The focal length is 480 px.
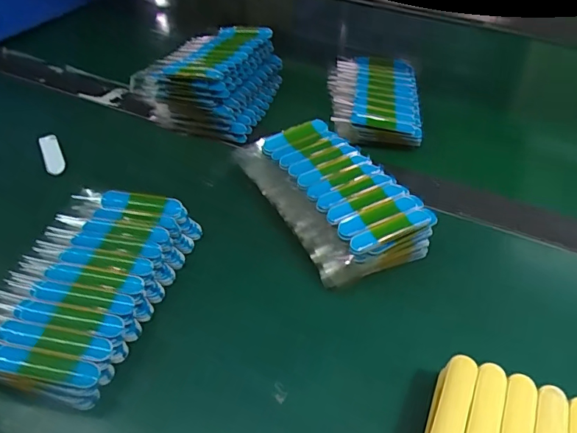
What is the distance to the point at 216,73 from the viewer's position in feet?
1.474

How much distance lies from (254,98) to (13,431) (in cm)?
35.2

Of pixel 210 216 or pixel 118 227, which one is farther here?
pixel 210 216

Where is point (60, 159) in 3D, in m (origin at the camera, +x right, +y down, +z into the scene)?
(-0.205, -0.052, 0.436)

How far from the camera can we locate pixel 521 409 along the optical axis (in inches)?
9.46

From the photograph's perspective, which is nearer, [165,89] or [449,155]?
[165,89]

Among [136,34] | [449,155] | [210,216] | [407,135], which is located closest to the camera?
[210,216]

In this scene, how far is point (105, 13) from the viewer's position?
739 millimetres

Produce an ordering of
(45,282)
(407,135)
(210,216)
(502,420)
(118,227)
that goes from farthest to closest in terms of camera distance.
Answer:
(407,135)
(210,216)
(118,227)
(45,282)
(502,420)

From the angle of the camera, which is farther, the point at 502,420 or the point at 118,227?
the point at 118,227

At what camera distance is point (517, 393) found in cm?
24.6

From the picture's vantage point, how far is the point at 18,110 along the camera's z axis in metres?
0.828

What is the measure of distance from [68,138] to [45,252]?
0.153 metres

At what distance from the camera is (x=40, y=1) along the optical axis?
2.155ft

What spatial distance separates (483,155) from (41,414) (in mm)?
1251

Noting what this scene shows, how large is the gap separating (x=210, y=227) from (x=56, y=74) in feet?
0.998

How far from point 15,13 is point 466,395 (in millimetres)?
685

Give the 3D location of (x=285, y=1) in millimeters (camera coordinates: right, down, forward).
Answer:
(-5, -365, 810)

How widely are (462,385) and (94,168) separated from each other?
36.1 cm

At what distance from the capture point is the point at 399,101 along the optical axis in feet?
1.621

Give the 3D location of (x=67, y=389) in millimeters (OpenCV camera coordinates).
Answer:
(-122, 96, 267)

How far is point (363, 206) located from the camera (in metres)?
0.347

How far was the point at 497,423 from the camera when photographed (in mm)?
235
